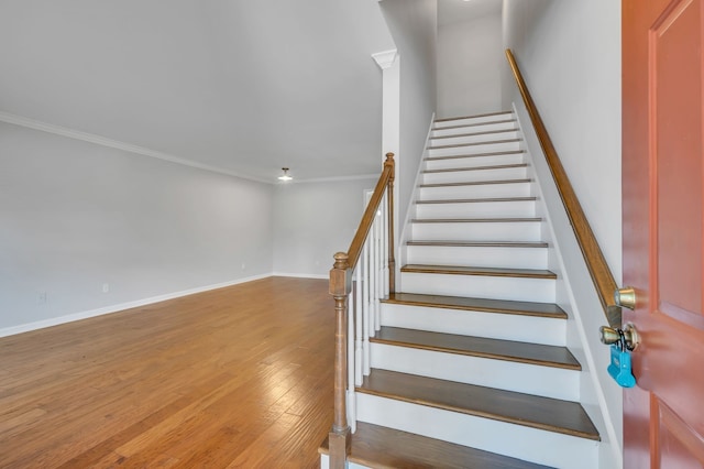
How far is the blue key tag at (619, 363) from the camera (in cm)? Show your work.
Edge pixels: (616, 344), (623, 387)
Real size ≈ 9.7 cm
Size in the image = √((623 − 616)² + (387 − 344)²) = 44 px
Focal length ≈ 310 px
Depth = focal length × real size / size in the image = 310 × 9.7 / 44 = 68.3 cm
